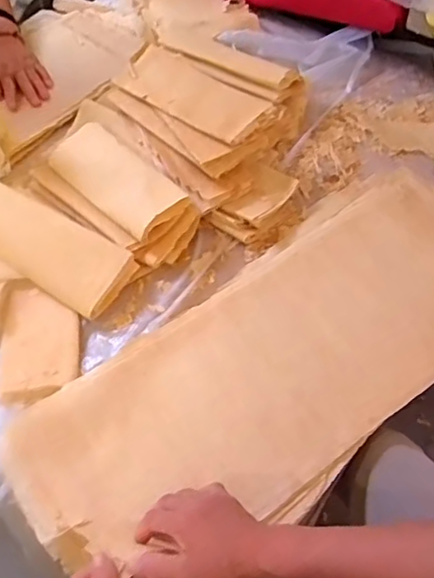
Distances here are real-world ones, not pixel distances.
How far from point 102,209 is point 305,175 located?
0.326 metres

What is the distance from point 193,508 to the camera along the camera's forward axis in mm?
517

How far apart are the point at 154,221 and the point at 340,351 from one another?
0.310 metres

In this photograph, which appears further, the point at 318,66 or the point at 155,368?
the point at 318,66

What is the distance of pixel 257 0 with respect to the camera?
120.0 cm

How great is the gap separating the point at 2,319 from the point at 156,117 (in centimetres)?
38.6

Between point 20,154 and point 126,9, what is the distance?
1.493 feet

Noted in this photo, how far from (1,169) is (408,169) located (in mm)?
675

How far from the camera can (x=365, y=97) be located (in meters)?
1.018

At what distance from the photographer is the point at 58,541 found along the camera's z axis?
0.592m

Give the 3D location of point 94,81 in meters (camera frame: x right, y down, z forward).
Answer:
(-0.233, -0.394, 1.103)

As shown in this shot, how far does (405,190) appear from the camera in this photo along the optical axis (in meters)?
0.869

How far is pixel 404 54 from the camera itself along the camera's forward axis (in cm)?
105.1

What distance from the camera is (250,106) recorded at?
2.847 ft

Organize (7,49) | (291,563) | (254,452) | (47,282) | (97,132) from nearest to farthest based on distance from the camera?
(291,563) → (254,452) → (47,282) → (97,132) → (7,49)

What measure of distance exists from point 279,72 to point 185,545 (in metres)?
0.758

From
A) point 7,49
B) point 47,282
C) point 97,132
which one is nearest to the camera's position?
point 47,282

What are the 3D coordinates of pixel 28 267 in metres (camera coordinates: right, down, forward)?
(-0.269, -0.030, 0.817)

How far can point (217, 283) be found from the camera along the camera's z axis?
79.7cm

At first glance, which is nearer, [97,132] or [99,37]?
[97,132]

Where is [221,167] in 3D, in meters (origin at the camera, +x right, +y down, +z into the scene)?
(0.007, -0.178, 0.839)

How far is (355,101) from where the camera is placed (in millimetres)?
1013

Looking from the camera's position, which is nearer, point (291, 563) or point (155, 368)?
point (291, 563)
